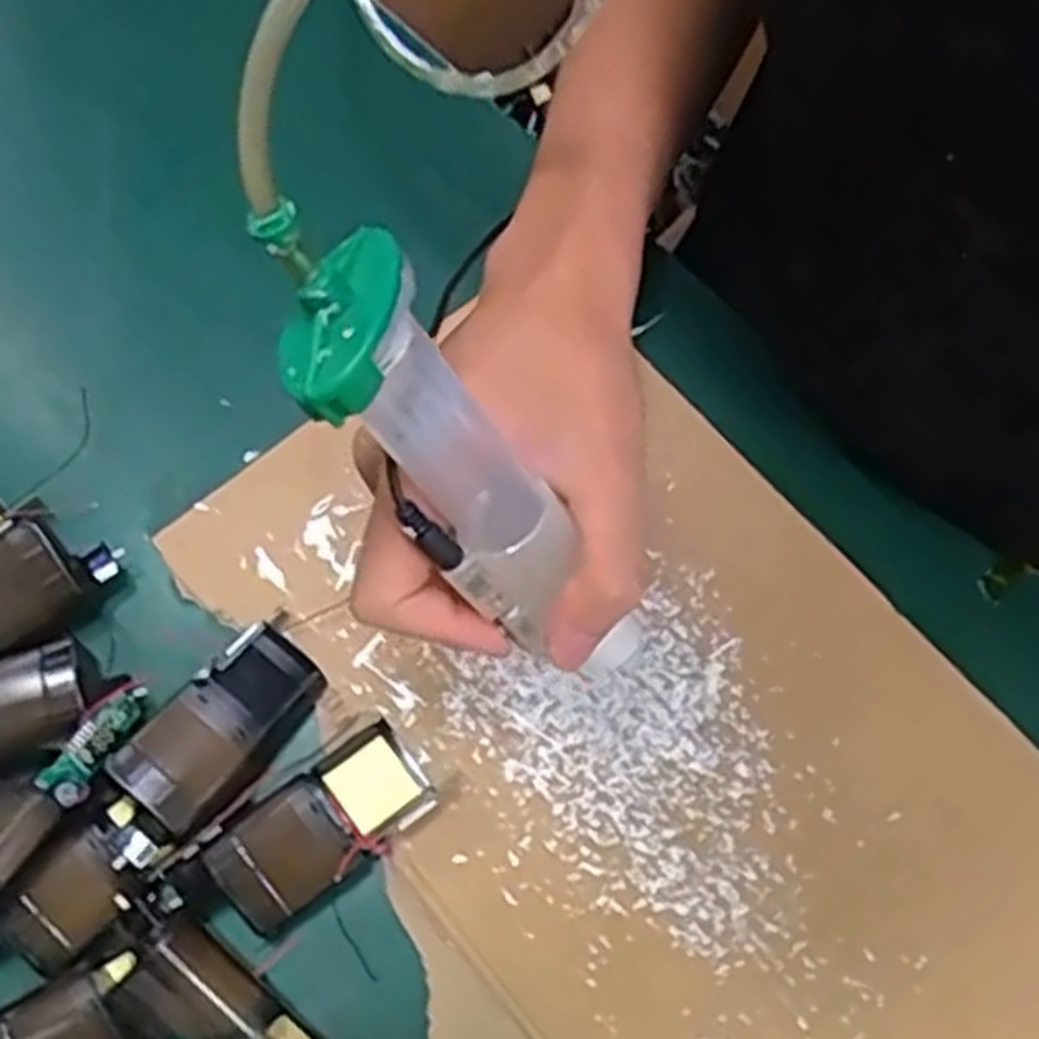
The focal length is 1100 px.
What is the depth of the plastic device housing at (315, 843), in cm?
37.4
